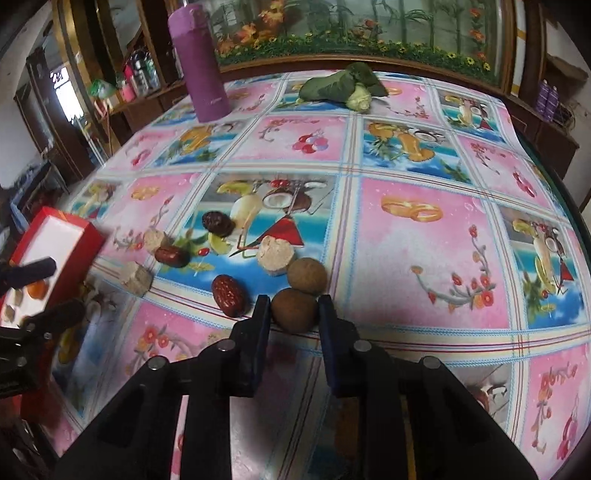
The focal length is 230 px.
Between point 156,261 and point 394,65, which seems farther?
point 394,65

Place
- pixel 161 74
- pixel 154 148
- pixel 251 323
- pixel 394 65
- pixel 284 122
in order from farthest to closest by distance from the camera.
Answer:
pixel 161 74 → pixel 394 65 → pixel 154 148 → pixel 284 122 → pixel 251 323

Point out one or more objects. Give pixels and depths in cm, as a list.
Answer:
- brown round fruit (295,310): 11.3 cm
- patterned tablecloth (426,260): 14.2 cm

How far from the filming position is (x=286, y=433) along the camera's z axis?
88 mm

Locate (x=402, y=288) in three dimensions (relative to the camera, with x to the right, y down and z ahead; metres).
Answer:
(0.067, 0.030, 0.132)

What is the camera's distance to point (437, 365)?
0.062 metres

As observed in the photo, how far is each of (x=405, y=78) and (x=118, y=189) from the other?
1.750 feet

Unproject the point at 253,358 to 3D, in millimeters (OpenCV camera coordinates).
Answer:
(-15, 43, 75)

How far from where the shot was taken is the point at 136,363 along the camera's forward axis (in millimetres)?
114

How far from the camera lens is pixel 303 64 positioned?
907mm

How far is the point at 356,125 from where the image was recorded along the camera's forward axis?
272 millimetres

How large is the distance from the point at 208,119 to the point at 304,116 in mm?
173

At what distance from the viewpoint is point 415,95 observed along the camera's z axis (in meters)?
0.314

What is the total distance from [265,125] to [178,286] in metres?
0.249

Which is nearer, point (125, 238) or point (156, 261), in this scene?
point (156, 261)

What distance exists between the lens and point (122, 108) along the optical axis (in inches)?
43.70

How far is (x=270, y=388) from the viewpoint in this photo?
105mm

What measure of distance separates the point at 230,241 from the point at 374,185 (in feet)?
0.427
